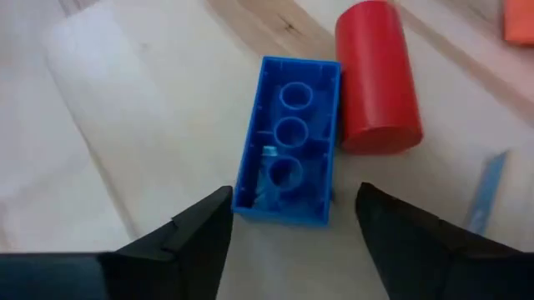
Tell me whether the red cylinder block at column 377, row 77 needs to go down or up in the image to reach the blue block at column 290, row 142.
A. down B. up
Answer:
A
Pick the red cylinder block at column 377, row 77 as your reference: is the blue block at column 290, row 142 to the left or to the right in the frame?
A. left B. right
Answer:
A
